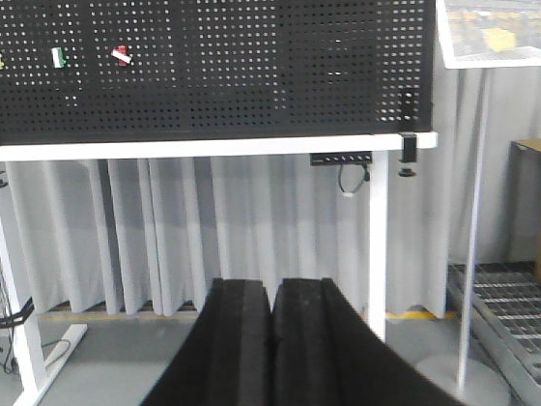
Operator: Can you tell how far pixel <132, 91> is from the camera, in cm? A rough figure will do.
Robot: About 98 centimetres.
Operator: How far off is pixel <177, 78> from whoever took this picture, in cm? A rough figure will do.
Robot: About 98 centimetres.
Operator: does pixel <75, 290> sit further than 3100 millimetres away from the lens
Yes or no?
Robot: No.
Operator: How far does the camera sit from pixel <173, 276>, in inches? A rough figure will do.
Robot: About 74 inches.
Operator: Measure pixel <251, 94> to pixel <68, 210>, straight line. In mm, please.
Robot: About 1148 millimetres.
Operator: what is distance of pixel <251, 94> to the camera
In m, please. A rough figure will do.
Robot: About 0.98 metres.
